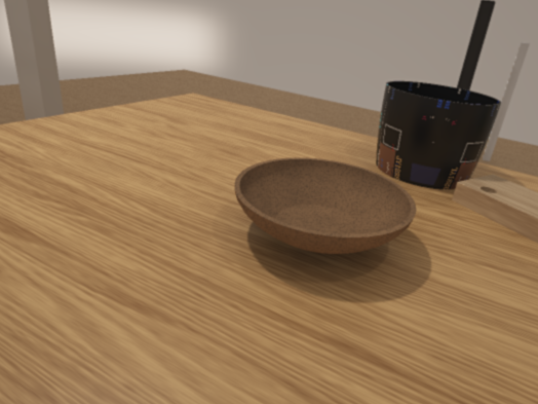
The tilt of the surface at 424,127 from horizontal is 87 degrees.
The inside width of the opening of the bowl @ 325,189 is 12.1 cm.
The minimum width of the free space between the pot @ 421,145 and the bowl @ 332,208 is 8.9 cm.
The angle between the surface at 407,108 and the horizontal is 89 degrees.
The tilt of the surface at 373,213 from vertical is 53 degrees.
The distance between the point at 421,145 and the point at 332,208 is 13.0 cm.
